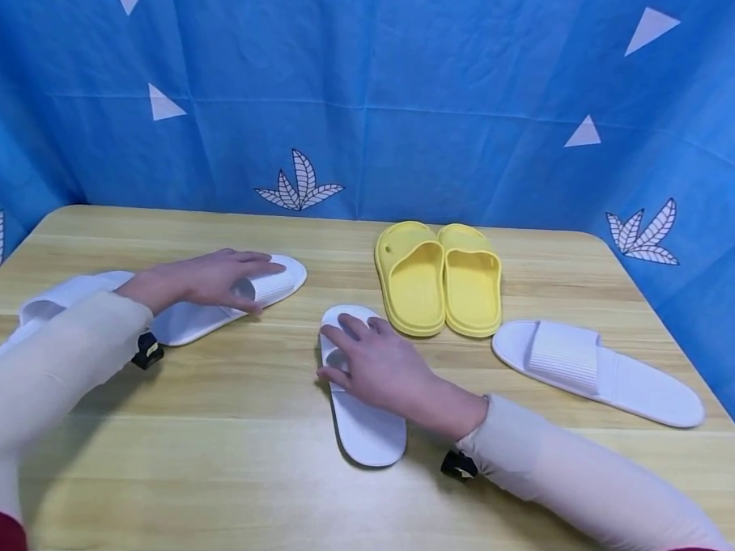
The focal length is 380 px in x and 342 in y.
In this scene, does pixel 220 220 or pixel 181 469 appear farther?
pixel 220 220

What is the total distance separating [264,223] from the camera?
2.224ft

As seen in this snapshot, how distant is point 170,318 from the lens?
497 millimetres

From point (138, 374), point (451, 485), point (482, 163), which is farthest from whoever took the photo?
point (482, 163)

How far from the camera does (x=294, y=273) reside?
0.56 meters

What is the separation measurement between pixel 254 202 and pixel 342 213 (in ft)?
0.52

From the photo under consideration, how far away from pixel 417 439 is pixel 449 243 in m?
0.34

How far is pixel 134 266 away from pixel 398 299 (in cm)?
40.7

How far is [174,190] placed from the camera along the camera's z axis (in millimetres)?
643

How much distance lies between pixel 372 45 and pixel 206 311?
44.7 cm

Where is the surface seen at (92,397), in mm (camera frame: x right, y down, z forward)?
(-324, 159, 429)

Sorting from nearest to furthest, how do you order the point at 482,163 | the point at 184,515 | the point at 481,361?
the point at 184,515
the point at 481,361
the point at 482,163

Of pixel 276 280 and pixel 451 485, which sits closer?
pixel 451 485

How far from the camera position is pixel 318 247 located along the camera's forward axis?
63.5 centimetres

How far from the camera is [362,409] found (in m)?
0.43

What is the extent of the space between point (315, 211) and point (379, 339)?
0.36m

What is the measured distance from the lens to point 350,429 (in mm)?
417

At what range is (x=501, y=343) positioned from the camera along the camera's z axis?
21.14 inches

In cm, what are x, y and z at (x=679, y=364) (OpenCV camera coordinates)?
(42.6, 13.5, 54.9)

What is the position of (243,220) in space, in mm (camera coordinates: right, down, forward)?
(-224, -110, 676)

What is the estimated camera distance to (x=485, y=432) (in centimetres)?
33.8

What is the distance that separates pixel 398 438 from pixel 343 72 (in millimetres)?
517

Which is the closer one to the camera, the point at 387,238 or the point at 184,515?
the point at 184,515
